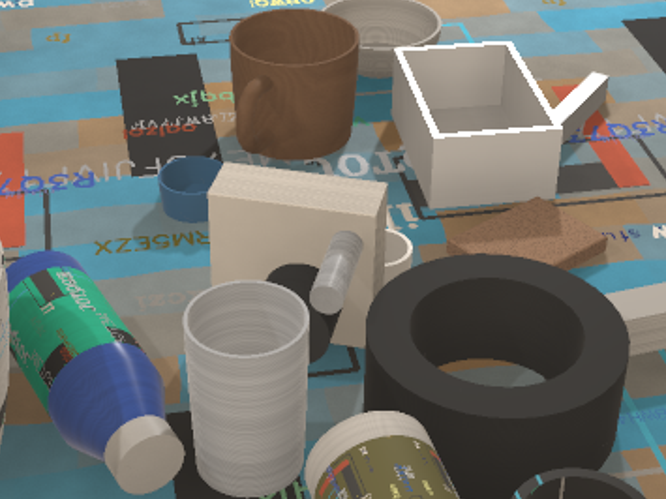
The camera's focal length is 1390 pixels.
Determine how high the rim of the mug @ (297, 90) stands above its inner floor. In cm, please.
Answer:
5.8 centimetres
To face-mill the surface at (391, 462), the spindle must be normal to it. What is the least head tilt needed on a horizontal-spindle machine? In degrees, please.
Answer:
89 degrees
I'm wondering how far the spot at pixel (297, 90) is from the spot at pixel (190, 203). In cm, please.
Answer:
9.2 centimetres
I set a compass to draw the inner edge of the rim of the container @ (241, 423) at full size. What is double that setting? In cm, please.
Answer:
4.8 centimetres
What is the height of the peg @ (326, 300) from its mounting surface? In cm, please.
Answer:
4.3 centimetres
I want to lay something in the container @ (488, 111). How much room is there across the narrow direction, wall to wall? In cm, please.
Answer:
6.4 centimetres
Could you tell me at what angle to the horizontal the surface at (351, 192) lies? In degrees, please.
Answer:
0 degrees
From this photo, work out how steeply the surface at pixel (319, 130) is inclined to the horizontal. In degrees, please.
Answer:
86 degrees
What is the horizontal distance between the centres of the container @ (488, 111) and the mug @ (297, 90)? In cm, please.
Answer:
10.7 centimetres
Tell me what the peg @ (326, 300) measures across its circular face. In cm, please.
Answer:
1.5 centimetres
